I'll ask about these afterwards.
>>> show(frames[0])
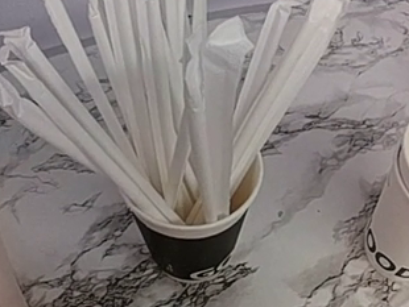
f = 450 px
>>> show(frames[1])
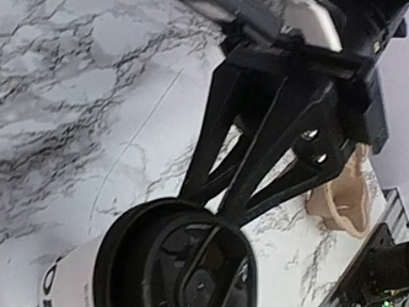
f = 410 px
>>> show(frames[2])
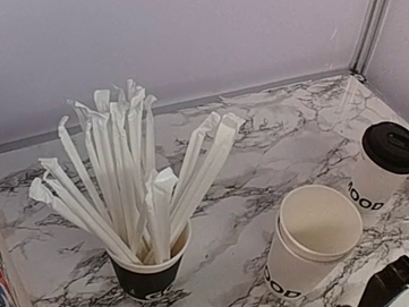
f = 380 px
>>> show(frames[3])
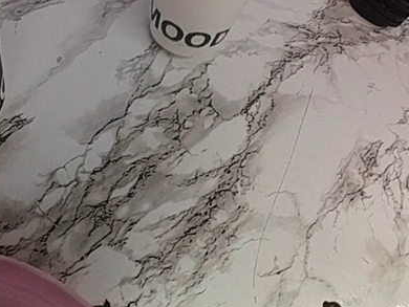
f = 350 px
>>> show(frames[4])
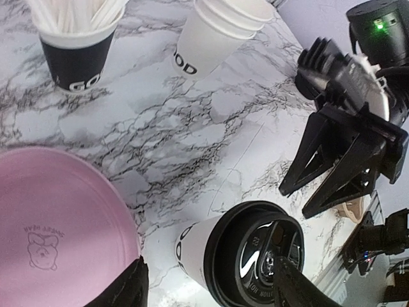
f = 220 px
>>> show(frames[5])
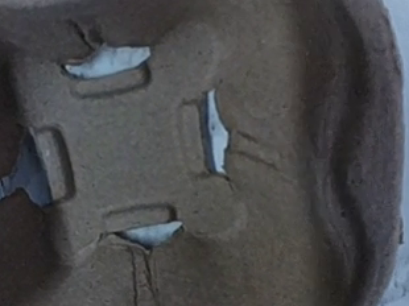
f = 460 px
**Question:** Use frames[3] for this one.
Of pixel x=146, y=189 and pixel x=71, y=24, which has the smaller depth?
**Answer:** pixel x=146, y=189

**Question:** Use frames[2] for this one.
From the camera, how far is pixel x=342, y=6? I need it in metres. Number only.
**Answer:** 0.736

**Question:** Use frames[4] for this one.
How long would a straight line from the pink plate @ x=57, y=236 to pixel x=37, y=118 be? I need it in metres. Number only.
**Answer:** 0.133

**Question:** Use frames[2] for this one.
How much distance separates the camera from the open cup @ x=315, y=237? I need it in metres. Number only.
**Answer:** 0.413

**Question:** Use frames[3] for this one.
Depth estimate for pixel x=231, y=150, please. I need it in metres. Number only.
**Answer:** 0.265

